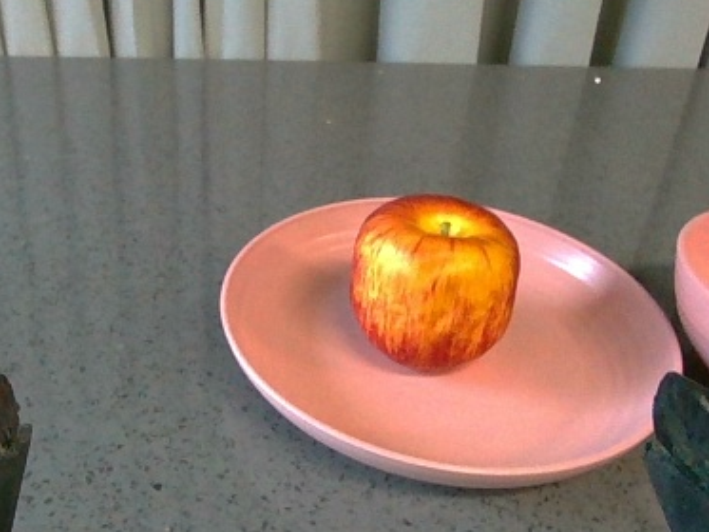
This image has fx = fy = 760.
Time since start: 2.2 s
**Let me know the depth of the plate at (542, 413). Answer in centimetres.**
32.5 centimeters

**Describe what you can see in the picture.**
A red and yellow apple sits on a pink plate on a grey speckled surface, with part of another pink dish at the right and pale, curtain-like folds in the background.

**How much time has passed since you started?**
2.2 seconds

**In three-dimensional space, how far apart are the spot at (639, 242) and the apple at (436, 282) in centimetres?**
21.4 centimeters

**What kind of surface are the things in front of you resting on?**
They are on a smooth, grey speckled countertop or table.

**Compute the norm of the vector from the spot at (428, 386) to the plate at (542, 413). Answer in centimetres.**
4.6 centimeters

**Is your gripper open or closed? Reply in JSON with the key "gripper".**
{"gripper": "open"}

